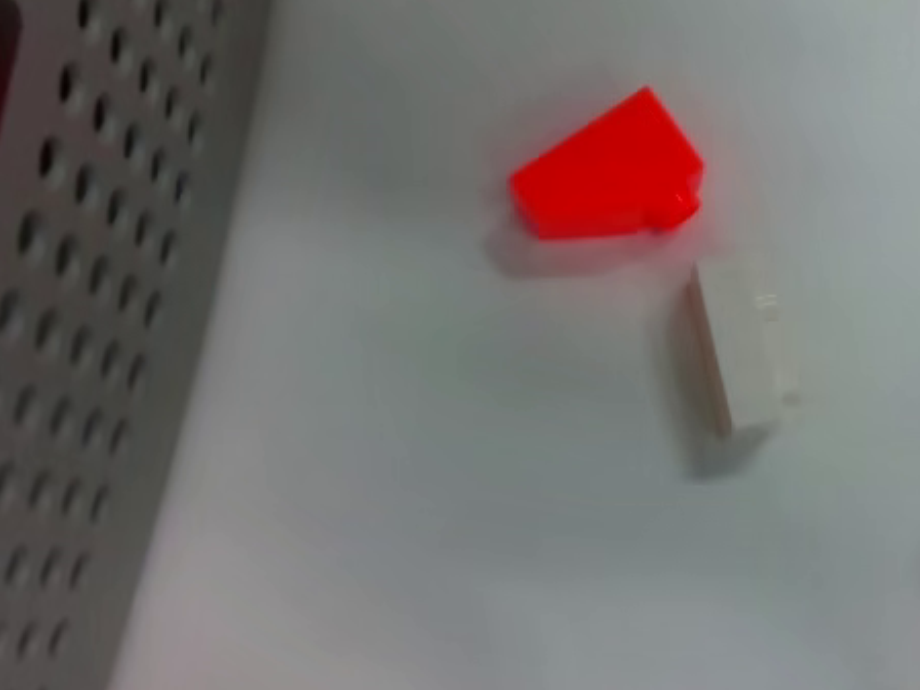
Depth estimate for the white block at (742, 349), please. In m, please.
roughly 0.221 metres
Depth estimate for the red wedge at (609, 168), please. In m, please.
roughly 0.228 metres
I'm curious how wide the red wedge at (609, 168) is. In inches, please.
roughly 0.9 inches
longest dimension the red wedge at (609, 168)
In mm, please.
roughly 34 millimetres
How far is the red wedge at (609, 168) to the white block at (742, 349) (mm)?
roughly 41 millimetres
